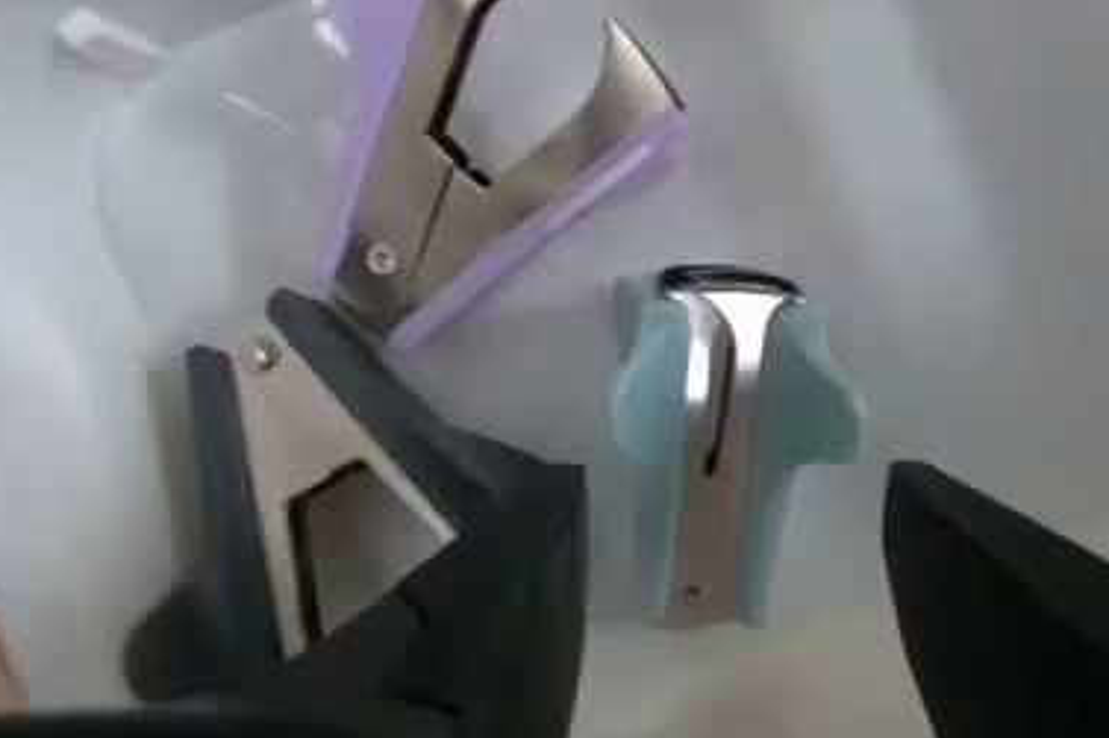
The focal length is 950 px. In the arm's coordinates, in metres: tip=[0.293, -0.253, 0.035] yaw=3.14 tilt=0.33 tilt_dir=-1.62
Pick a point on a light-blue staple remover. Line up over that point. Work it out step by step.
Light-blue staple remover: pixel (725, 430)
Going straight down, the gripper lands at: (737, 474)
Error right in the image ≈ -0.001 m
Error up in the image ≈ 0.006 m
Image right, in the arm's axes = (cos(yaw), sin(yaw)) = (cos(3.14), sin(3.14)) = (-1.000, 0.002)
Image up, in the arm's axes = (-sin(yaw), cos(yaw)) = (-0.002, -1.000)
Move = error right * image right + error up * image up = -0.001 * (-1.000, 0.002) + 0.006 * (-0.002, -1.000) = (0.001, -0.006) m
Goal = tip + move = (0.293, -0.253) + (0.001, -0.006) = (0.294, -0.259) m
Length of the move = sqrt(0.001^2 + (-0.006)^2) = 0.006 m
Lined up already (within 0.02 m)? 0.006 < 0.02, so yes
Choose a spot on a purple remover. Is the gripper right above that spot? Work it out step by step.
Purple remover: pixel (401, 169)
Going straight down, the gripper lands at: (737, 474)
Error right in the image ≈ -0.045 m
Error up in the image ≈ 0.040 m
Image right, in the arm's axes = (cos(yaw), sin(yaw)) = (cos(3.14), sin(3.14)) = (-1.000, 0.002)
Image up, in the arm's axes = (-sin(yaw), cos(yaw)) = (-0.002, -1.000)
Move = error right * image right + error up * image up = -0.045 * (-1.000, 0.002) + 0.040 * (-0.002, -1.000) = (0.045, -0.040) m
Goal = tip + move = (0.293, -0.253) + (0.045, -0.040) = (0.338, -0.293) m
Length of the move = sqrt(0.045^2 + (-0.040)^2) = 0.060 m
Lined up (within 0.02 m)? 0.060 >= 0.02, so no
